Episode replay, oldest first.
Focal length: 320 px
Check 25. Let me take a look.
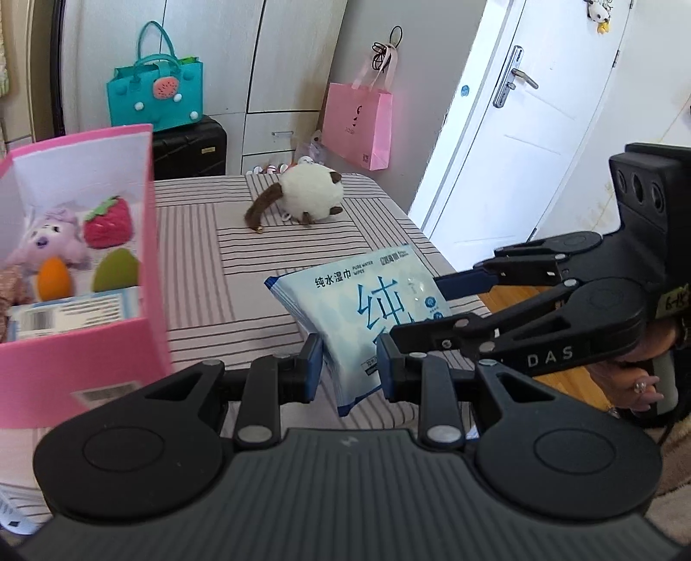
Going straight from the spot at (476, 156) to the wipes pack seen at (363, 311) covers 95 centimeters.
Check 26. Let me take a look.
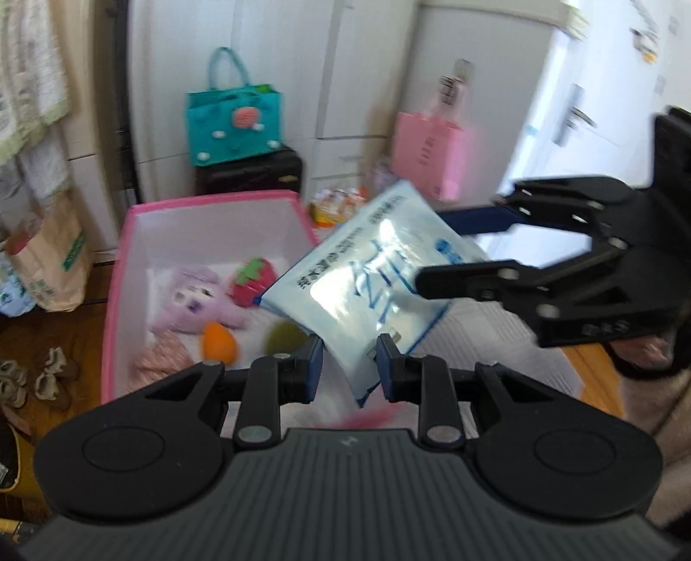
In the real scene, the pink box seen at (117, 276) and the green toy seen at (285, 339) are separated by 18 centimeters, point to point.
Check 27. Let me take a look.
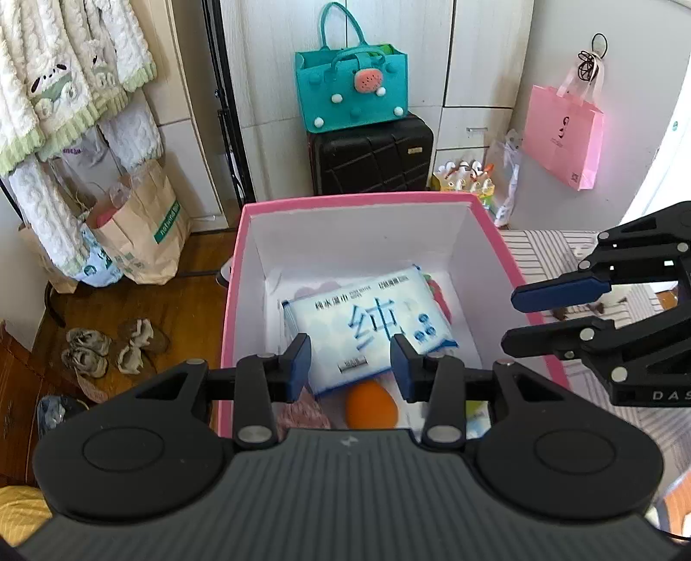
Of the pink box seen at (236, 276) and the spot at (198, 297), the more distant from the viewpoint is the spot at (198, 297).
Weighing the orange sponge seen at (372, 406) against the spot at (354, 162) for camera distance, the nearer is the orange sponge seen at (372, 406).
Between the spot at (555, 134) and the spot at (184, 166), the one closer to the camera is the spot at (555, 134).
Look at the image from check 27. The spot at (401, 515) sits 4 centimeters from the camera.
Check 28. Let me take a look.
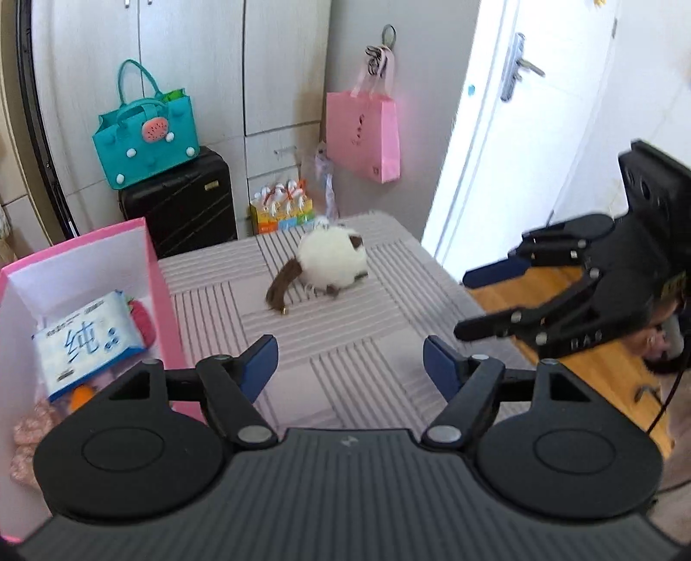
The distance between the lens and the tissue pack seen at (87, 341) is 23 centimeters.
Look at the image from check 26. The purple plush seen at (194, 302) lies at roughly 32 centimeters from the camera.
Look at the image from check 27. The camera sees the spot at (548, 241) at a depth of 39 centimeters.
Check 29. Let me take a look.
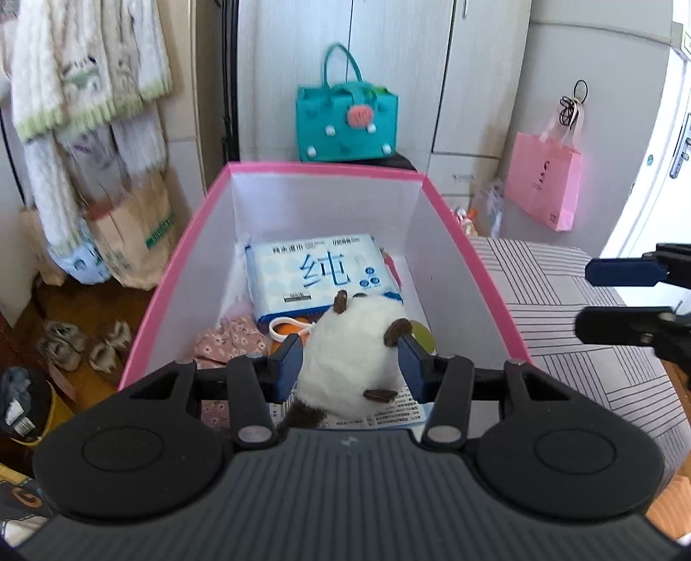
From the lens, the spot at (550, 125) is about 84 centimeters away.
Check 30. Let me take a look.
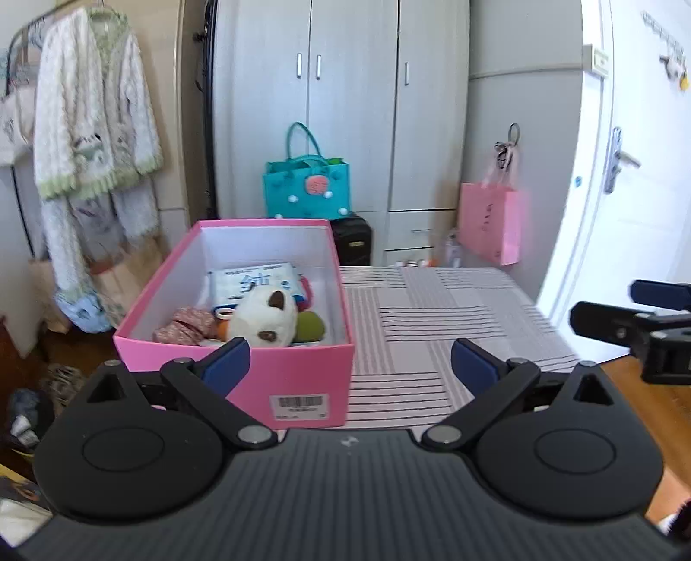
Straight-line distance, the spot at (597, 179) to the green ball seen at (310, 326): 95 centimeters.
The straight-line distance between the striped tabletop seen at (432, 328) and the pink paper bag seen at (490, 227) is 78 centimeters.
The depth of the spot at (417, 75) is 112 centimeters.
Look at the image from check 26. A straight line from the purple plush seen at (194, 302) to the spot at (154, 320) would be 5 centimeters long.
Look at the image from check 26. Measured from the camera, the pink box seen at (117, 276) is 24 centimeters away.
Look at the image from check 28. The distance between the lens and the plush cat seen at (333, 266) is 35 centimeters.
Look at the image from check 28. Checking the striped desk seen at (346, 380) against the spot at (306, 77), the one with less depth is the striped desk seen at (346, 380).
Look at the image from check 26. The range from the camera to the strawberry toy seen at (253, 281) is 36 centimeters.
